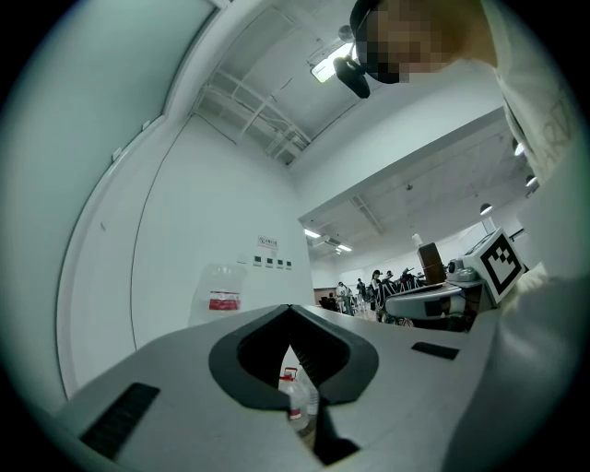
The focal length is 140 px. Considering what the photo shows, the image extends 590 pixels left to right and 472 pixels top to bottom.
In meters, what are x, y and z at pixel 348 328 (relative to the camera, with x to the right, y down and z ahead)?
(0.031, 0.052, 0.066)

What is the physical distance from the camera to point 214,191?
3.732 feet

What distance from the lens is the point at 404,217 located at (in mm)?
4643

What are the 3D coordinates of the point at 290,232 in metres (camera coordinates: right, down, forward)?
(-0.037, -0.034, 1.795)

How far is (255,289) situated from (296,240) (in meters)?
0.882

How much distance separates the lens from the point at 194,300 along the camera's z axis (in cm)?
68.4

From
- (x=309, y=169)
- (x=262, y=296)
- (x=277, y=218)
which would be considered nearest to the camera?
(x=262, y=296)

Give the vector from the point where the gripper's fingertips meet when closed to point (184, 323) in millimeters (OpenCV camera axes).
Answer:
(-669, 482, 522)

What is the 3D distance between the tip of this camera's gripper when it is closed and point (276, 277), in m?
1.292

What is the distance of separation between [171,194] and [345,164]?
1.890 metres

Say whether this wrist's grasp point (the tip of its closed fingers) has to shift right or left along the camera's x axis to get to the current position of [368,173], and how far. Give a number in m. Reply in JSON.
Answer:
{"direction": "right", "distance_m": 0.829}

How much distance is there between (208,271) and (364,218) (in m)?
5.146

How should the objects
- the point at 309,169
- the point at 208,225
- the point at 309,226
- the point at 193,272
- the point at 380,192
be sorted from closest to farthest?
1. the point at 193,272
2. the point at 208,225
3. the point at 309,169
4. the point at 380,192
5. the point at 309,226

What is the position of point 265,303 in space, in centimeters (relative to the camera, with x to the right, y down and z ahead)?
(-24.9, 59.7, 112.6)

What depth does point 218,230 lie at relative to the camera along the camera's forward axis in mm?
1050

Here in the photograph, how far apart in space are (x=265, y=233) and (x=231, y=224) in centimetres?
38.7

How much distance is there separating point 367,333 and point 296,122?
267.9cm

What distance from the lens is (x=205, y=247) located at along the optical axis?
921mm

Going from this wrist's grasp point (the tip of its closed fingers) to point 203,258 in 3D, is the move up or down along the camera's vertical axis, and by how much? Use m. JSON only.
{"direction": "down", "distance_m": 0.113}

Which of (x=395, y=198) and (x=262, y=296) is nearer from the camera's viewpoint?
(x=262, y=296)

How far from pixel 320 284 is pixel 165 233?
5.649 meters

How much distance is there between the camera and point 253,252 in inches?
48.91

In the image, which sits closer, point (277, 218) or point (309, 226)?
point (277, 218)

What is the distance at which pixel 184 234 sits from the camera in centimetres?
83.4

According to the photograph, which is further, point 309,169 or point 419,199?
point 419,199

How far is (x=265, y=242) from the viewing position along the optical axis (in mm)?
1404

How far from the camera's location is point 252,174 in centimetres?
162.5
